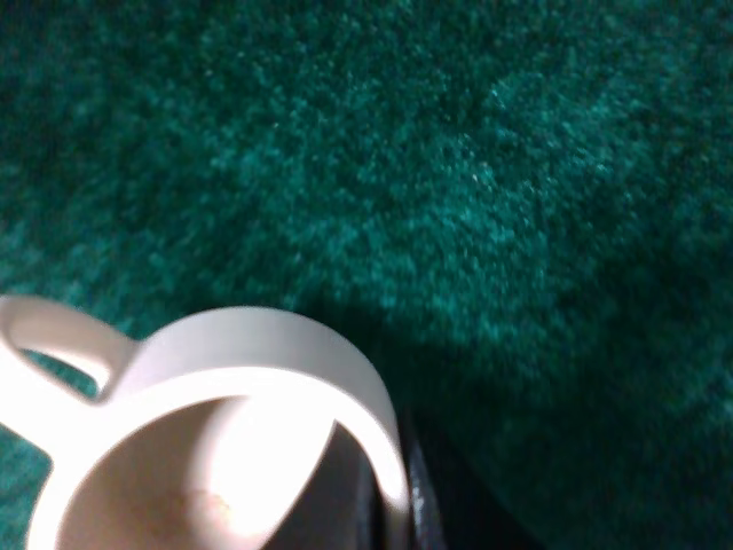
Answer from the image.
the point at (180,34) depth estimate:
5 inches
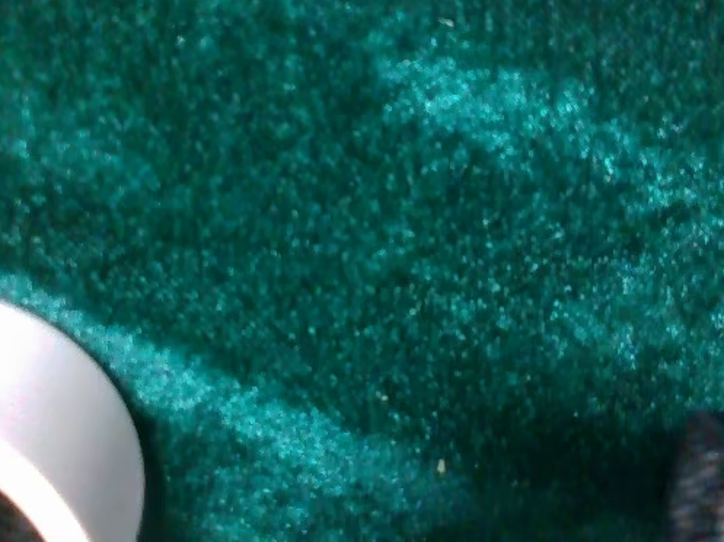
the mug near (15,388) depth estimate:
4 inches
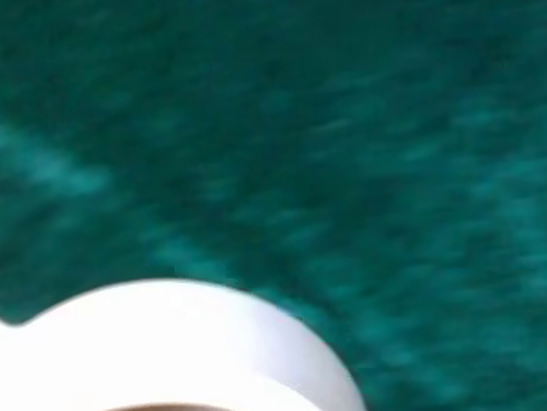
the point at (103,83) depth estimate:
10 inches
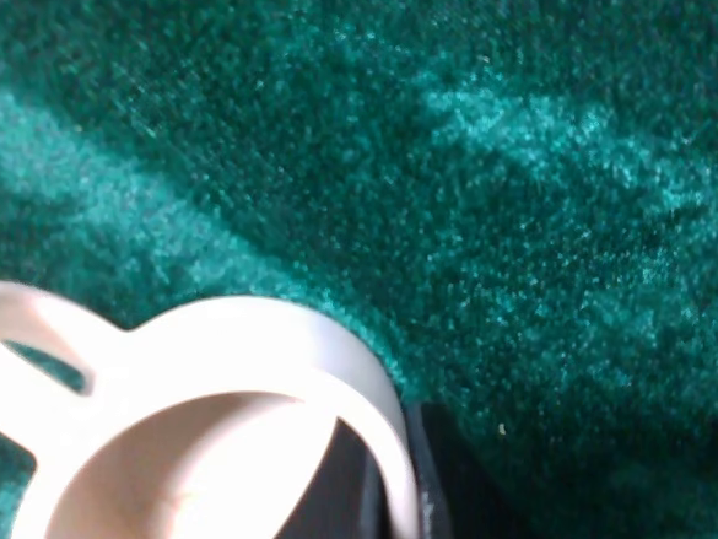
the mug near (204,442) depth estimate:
5 inches
